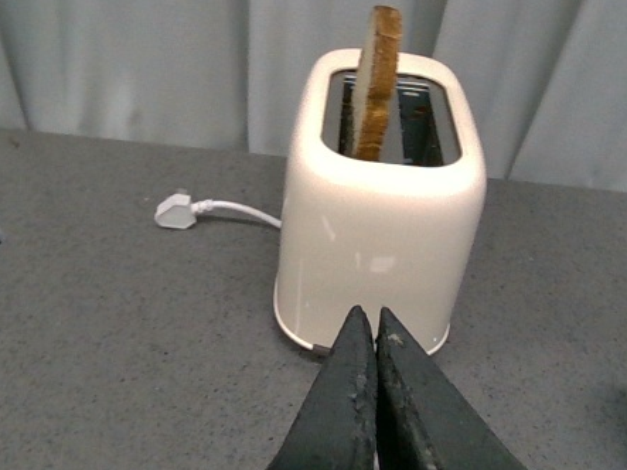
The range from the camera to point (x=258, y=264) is 50.8 cm.
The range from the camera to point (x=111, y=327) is 43.8 cm.
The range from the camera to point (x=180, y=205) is 53.0 cm.
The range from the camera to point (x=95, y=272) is 48.7 cm.
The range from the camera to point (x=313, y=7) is 55.5 cm.
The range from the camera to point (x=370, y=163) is 33.3 cm.
